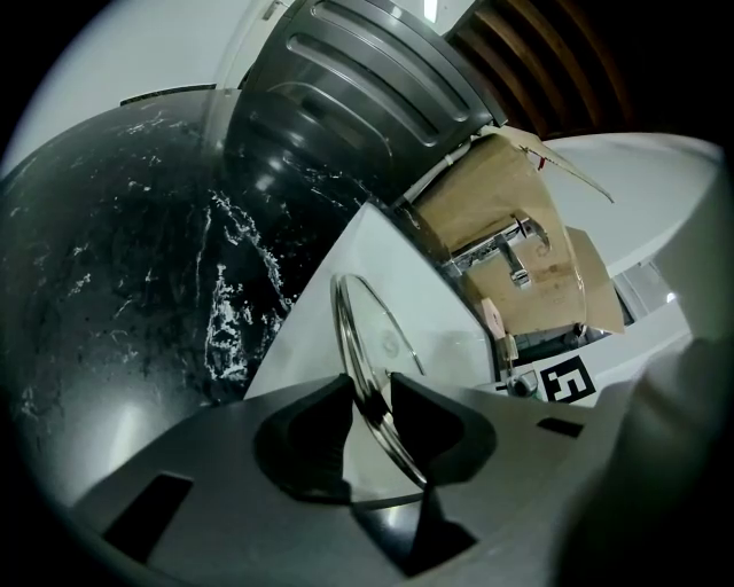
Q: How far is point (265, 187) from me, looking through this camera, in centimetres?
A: Around 10.5 centimetres.
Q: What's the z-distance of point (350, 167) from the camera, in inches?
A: Roughly 8.4 inches.
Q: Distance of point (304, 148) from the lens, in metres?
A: Point (304, 148) sits about 0.162 metres away.
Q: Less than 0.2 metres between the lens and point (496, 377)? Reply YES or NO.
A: NO
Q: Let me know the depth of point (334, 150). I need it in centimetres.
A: Depth: 20.7 centimetres.
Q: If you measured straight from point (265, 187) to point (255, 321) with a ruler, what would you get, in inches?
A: ~3.9 inches
